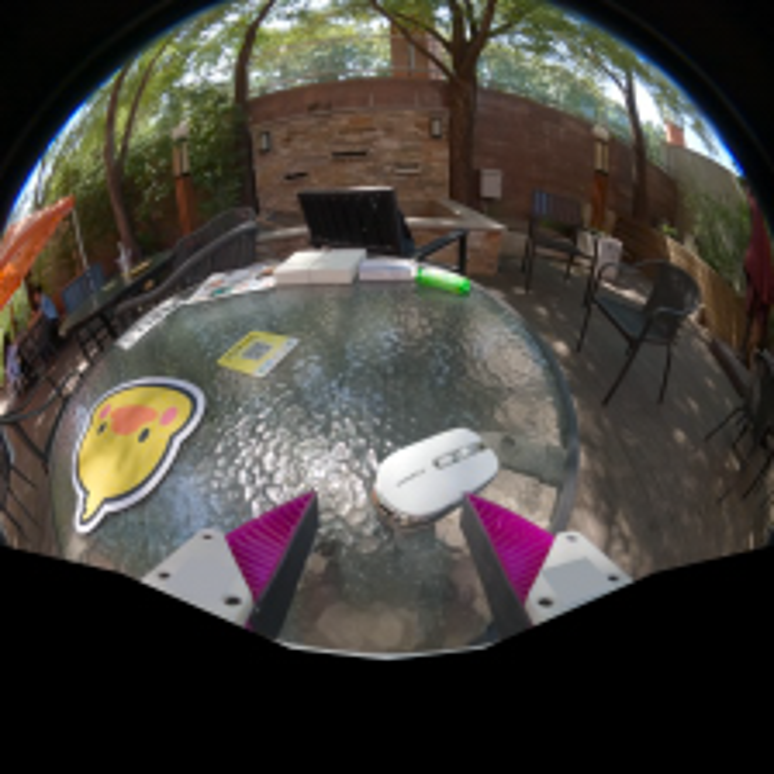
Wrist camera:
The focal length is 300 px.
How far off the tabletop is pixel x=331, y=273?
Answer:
Approx. 0.6 in
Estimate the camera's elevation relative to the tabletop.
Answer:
Approx. 8.2 in
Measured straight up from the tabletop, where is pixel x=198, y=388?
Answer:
Approx. 0.0 in
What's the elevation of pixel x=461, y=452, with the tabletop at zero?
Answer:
Approx. 0.7 in
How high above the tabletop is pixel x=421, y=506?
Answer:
Approx. 0.8 in
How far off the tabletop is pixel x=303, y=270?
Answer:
Approx. 0.9 in
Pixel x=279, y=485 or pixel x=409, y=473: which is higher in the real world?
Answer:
Pixel x=409, y=473
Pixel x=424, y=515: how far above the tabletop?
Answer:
Approx. 0.7 in
